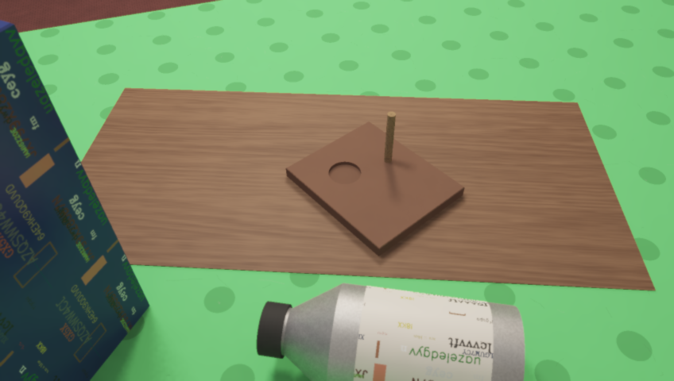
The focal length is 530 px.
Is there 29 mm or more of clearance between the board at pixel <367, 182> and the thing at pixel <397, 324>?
yes

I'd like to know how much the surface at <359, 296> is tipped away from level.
21°

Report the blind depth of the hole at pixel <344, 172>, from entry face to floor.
3 mm

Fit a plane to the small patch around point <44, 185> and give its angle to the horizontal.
90°

